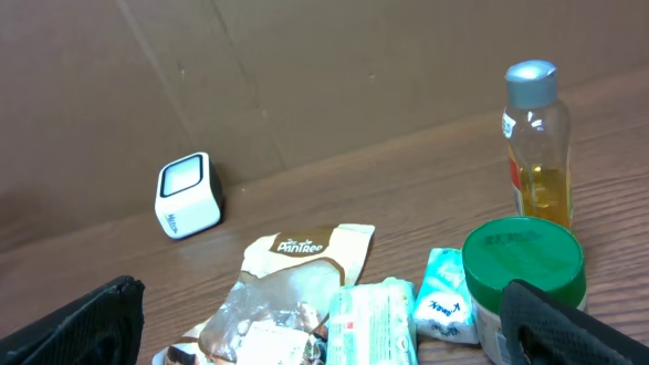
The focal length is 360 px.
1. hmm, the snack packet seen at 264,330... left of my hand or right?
left
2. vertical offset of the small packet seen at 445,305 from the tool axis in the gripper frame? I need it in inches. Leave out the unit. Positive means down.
5.2
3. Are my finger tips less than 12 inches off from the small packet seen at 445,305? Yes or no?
yes
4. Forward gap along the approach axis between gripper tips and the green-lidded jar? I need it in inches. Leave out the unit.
4.0
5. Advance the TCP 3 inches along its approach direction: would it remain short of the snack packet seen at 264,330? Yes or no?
yes
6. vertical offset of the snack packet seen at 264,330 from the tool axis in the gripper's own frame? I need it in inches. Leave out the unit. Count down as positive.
6.7
